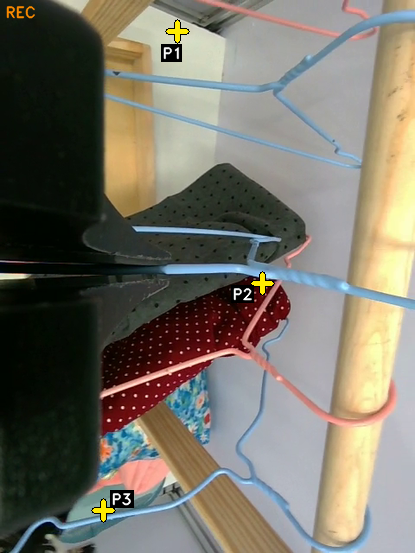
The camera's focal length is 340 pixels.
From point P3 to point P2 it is 65.1 centimeters.
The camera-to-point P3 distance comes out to 73.7 centimeters.
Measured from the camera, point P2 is 46.2 centimeters away.
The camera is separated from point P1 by 62.9 centimeters.
